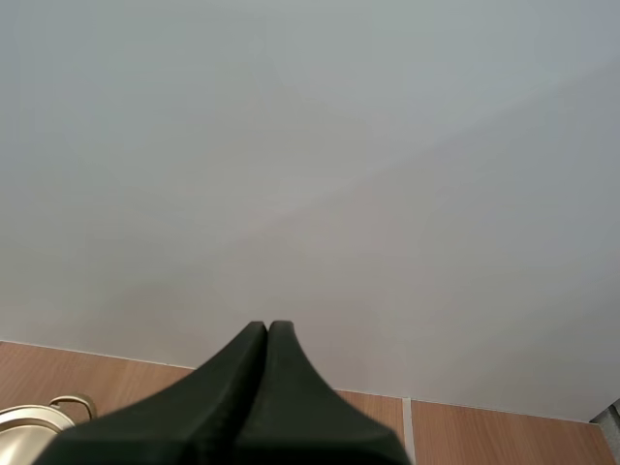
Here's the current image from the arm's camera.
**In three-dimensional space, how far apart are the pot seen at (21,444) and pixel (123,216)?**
27.2 cm

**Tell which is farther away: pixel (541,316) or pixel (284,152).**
Pixel (541,316)

